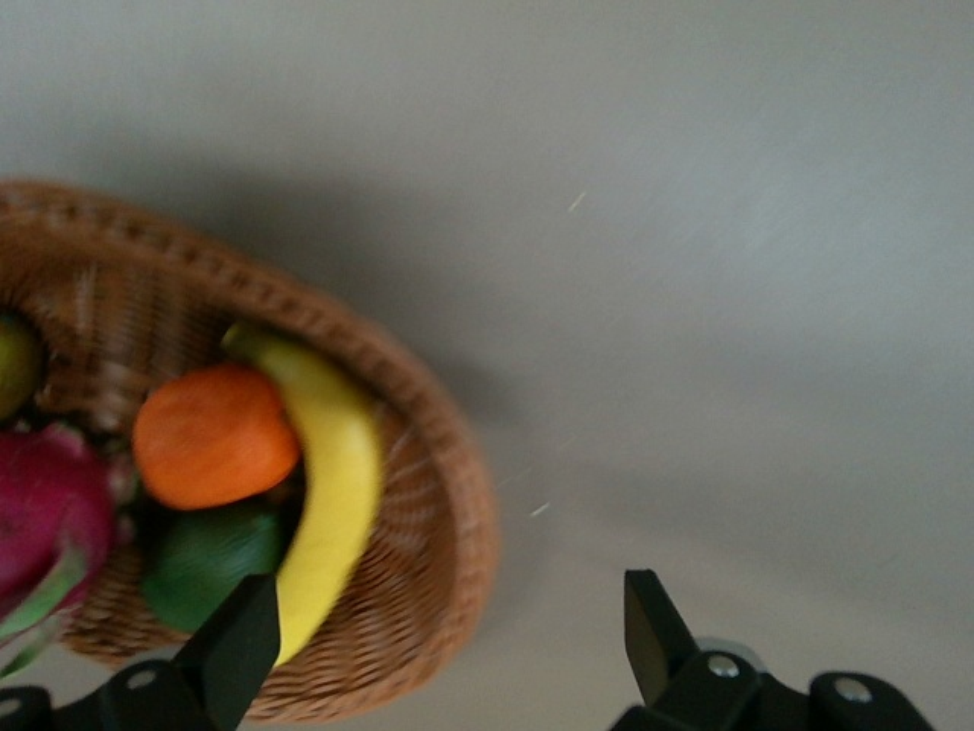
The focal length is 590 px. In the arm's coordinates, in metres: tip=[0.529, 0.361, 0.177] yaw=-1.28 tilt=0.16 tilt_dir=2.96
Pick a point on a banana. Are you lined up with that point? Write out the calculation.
Banana: at (327, 488)
Spot straight below the gripper: (491, 392)
Gap right in the picture ≈ -0.077 m
Gap up in the picture ≈ -0.032 m
Picture right, in the arm's axes = (cos(yaw), sin(yaw)) = (cos(-1.28), sin(-1.28)) = (0.287, -0.958)
Picture up, in the arm's axes = (-sin(yaw), cos(yaw)) = (0.958, 0.287)
Move = gap right × picture right + gap up × picture up = -0.077 × (0.287, -0.958) + (-0.032) × (0.958, 0.287) = (-0.053, 0.065) m
New position = tip + move = (0.529, 0.361) + (-0.053, 0.065) = (0.476, 0.426) m
Length of the move = √((-0.053)² + 0.065²) = 0.084 m
Lined up (within 0.02 m)? 0.084 ≥ 0.02, so no
